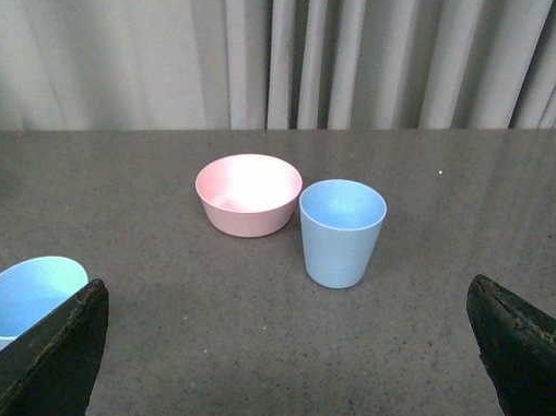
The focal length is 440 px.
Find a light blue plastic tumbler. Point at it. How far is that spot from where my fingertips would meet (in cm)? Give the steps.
Where the fingertips would meet: at (284, 289), depth: about 10.0 cm
Light blue plastic tumbler: at (343, 211), depth: about 42.8 cm
Forward = object depth - fingertip depth = 42.8 - 10.0 = 32.8 cm
Right of the fingertips: about 8.4 cm
Down from the fingertips: about -0.3 cm
Total distance = sqrt(forward^2 + right^2 + down^2) = sqrt(32.8^2 + 8.4^2 + (-0.3)^2) = 33.9 cm
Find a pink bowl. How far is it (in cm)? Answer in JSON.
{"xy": [248, 191], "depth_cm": 54.2}
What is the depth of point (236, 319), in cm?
38.6
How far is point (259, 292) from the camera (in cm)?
41.3
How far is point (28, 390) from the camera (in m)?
0.068
